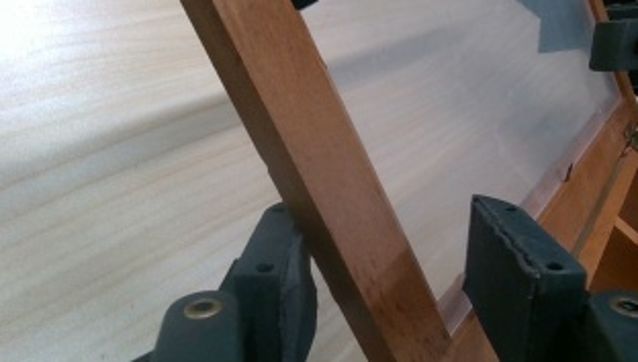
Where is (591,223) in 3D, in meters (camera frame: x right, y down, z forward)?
(0.103, 0.016, 0.160)

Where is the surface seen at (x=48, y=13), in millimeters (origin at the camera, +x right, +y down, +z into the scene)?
(-118, -73, 204)

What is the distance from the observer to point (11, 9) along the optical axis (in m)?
0.197

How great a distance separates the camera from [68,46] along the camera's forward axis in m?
0.195

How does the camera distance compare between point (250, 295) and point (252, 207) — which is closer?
point (250, 295)

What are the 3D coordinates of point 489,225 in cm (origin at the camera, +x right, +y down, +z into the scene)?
(3.3, 0.9, 8.4)

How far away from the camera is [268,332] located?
7.0 centimetres

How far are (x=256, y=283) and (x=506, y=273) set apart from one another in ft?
0.142

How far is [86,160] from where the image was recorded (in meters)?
0.162

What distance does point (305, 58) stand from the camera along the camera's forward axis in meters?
0.087

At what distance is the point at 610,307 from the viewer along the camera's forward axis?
0.062 m

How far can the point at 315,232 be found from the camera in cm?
8.2

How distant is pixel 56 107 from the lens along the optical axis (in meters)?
0.172

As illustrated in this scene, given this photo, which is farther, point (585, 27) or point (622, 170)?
point (585, 27)

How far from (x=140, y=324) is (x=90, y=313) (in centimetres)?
1.4

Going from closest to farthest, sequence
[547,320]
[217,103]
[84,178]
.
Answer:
[547,320], [84,178], [217,103]

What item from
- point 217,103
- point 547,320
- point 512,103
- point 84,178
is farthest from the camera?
point 217,103

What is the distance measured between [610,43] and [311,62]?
184mm

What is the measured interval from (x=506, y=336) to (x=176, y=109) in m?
0.162

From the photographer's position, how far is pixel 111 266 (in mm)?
141

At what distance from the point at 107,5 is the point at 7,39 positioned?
0.171ft

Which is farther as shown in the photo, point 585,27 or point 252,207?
point 585,27

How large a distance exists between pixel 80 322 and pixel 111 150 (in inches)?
2.63
